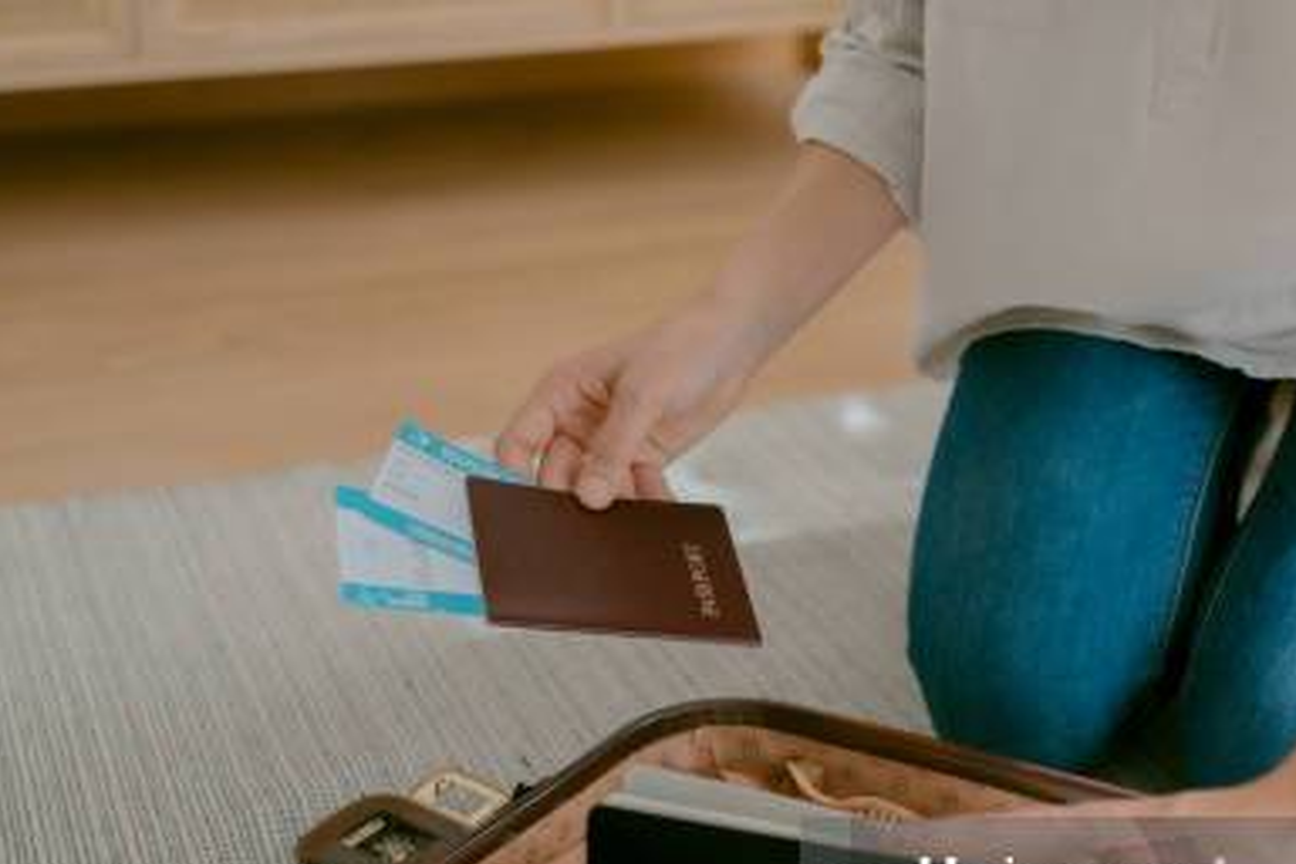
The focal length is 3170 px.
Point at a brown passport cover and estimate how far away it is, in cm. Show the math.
Pixel: (609, 565)
Edges: (474, 534), (747, 592)
Size in the image = √((747 − 474)² + (592 − 534)²) = 279 px
Physical size ≈ 12.4 cm
Distance from the camera = focal length × physical size ÷ size in the image = 3170 × 12.4 ÷ 279 = 140.9 cm
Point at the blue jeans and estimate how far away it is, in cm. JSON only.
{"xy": [1166, 555], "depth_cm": 154.0}
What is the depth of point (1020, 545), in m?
1.54
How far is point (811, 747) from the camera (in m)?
1.44
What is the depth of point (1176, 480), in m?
1.53
